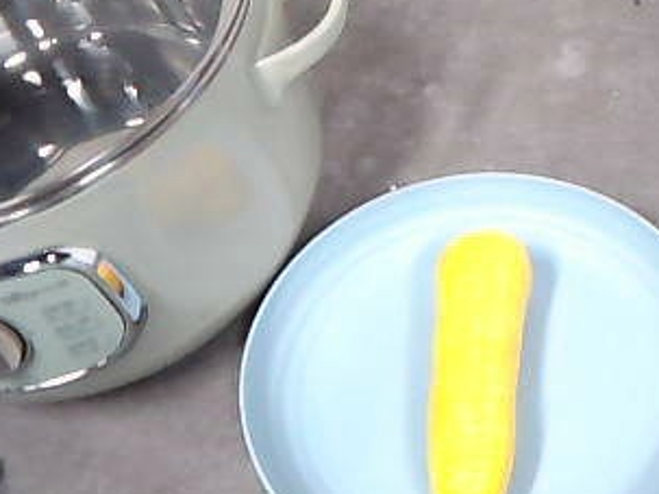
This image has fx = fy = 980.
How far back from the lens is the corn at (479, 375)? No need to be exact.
15 in
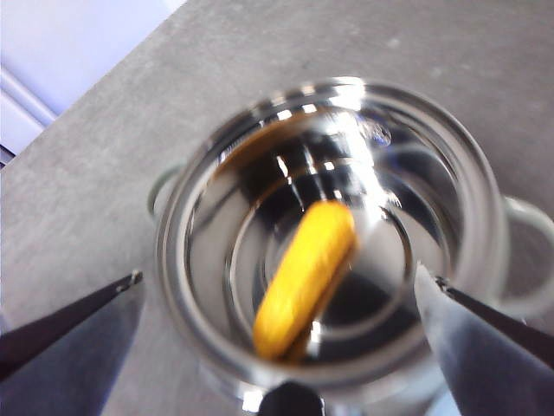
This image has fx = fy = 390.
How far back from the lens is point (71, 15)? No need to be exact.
42 in
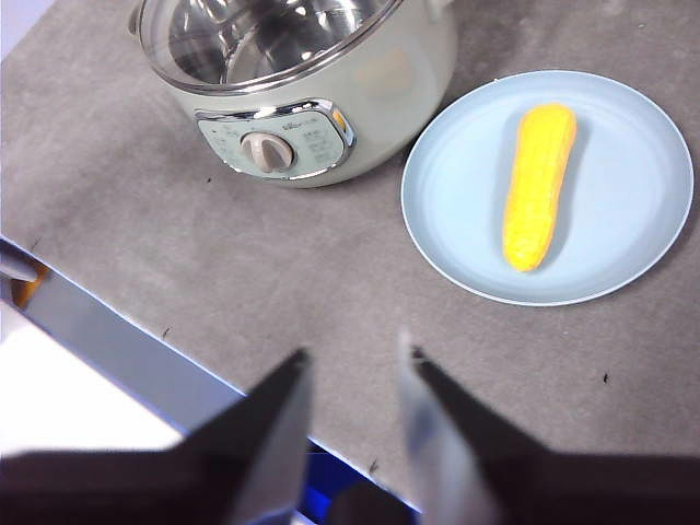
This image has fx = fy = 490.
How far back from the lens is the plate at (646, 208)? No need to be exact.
14 in
